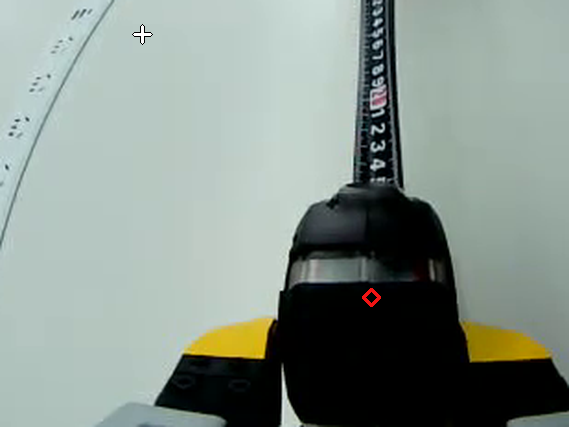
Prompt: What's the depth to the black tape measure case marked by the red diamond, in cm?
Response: 8.3 centimeters

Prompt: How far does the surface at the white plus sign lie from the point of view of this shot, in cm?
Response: 26.8 centimeters

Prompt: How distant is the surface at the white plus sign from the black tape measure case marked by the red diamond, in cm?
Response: 27.4 centimeters

